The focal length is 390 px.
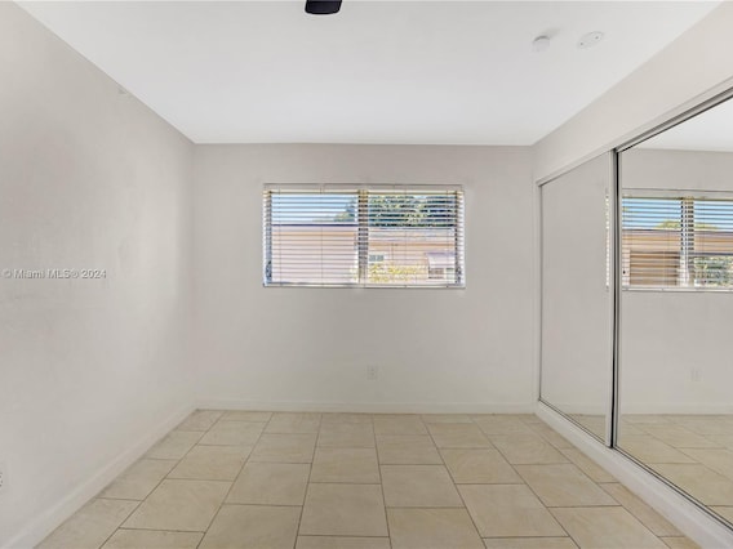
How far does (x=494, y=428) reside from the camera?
3348mm

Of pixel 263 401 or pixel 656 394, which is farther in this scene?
pixel 263 401

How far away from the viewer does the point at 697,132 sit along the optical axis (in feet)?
6.70

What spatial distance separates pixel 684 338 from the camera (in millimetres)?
2209

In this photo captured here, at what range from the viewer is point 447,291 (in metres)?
3.67

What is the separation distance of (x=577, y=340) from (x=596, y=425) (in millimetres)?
619

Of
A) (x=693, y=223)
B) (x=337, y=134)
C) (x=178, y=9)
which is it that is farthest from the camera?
(x=337, y=134)

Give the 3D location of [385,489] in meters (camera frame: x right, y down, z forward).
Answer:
(0.11, 1.31, 2.36)

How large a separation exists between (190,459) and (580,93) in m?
3.67

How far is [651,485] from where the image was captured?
2.27m

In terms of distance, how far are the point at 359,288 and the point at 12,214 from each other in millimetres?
2521

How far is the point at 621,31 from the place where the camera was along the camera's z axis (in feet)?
6.55

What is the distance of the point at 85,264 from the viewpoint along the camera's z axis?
218cm

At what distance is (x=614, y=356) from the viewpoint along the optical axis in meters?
2.64

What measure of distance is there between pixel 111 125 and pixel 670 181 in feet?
11.1

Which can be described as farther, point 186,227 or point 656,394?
point 186,227

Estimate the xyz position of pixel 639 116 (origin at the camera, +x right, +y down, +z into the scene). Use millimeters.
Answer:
(1611, -935, 2350)

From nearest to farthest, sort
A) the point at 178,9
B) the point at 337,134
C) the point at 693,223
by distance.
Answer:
the point at 178,9
the point at 693,223
the point at 337,134

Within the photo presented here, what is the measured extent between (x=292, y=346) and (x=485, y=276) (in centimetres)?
194

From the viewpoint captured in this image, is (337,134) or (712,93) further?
(337,134)

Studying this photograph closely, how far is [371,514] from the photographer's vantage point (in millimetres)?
2105

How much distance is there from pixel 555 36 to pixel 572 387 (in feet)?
8.23

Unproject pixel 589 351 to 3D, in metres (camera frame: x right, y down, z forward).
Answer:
(1.64, 0.57, 2.92)
